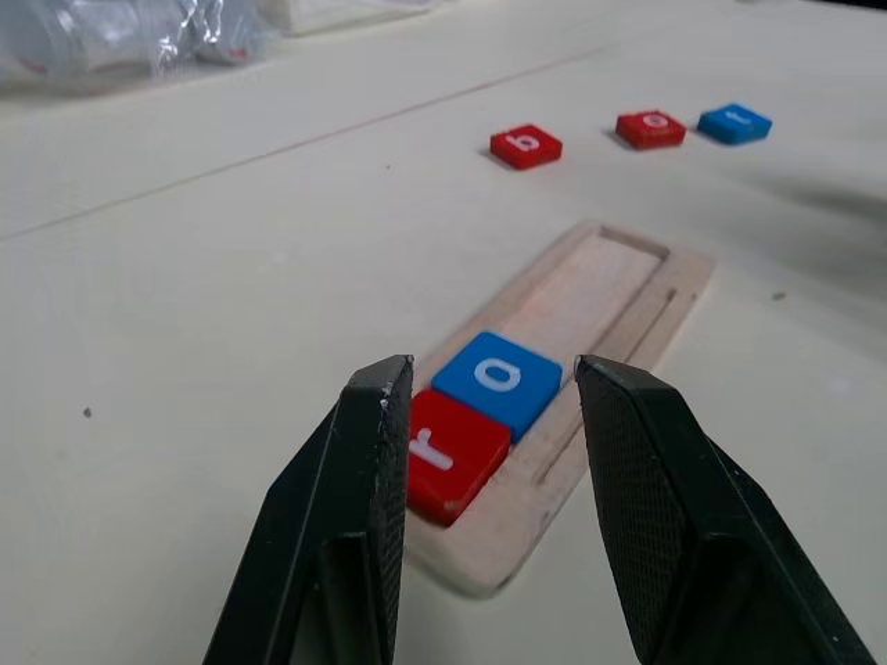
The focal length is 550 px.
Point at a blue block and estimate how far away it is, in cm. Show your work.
Pixel: (496, 377)
Opposite edges: (461, 352), (544, 409)
Size in the image = √((544 - 461)² + (409 - 352)²) = 101 px
Real size ≈ 3.2 cm
Depth = focal length · real size / size in the image = 550 · 3.2 / 101 = 17.4 cm
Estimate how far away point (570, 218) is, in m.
0.26
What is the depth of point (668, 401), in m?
0.08
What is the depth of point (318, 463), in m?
0.07
